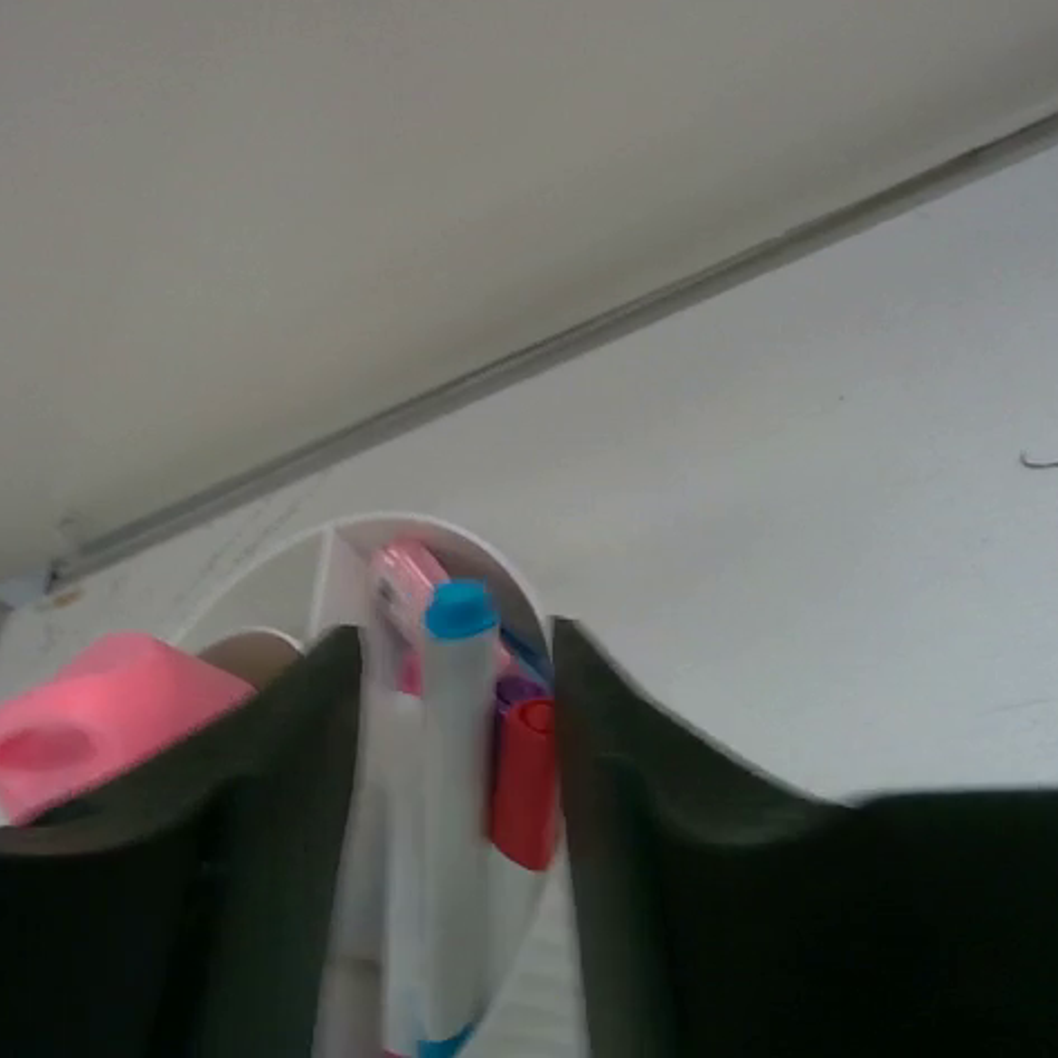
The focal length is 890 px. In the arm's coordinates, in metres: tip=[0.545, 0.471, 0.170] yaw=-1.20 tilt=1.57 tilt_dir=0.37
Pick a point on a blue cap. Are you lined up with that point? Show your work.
Blue cap: pixel (461, 611)
Where the gripper would land if lowered vertically: (467, 651)
Gap right in the picture ≈ 0.001 m
Gap up in the picture ≈ 0.006 m
Picture right, in the arm's axes = (cos(yaw), sin(yaw)) = (cos(-1.20), sin(-1.20)) = (0.362, -0.932)
Picture up, in the arm's axes = (-sin(yaw), cos(yaw)) = (0.932, 0.362)
Move = gap right · picture right + gap up · picture up = 0.001 · (0.362, -0.932) + 0.006 · (0.932, 0.362) = (0.006, 0.001) m
New position = tip + move = (0.545, 0.471) + (0.006, 0.001) = (0.551, 0.472) m
Length of the move = √(0.006² + 0.001²) = 0.006 m
Lined up (within 0.02 m)? 0.006 < 0.02, so yes
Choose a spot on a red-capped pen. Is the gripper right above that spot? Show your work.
Red-capped pen: pixel (524, 779)
Where the gripper would land if lowered vertically: (467, 651)
Gap right in the picture ≈ -0.002 m
Gap up in the picture ≈ -0.015 m
Picture right, in the arm's axes = (cos(yaw), sin(yaw)) = (cos(-1.20), sin(-1.20)) = (0.362, -0.932)
Picture up, in the arm's axes = (-sin(yaw), cos(yaw)) = (0.932, 0.362)
Move = gap right · picture right + gap up · picture up = -0.002 · (0.362, -0.932) + (-0.015) · (0.932, 0.362) = (-0.015, -0.004) m
New position = tip + move = (0.545, 0.471) + (-0.015, -0.004) = (0.530, 0.467) m
Length of the move = √((-0.015)² + (-0.004)²) = 0.016 m
Lined up (within 0.02 m)? 0.016 < 0.02, so yes
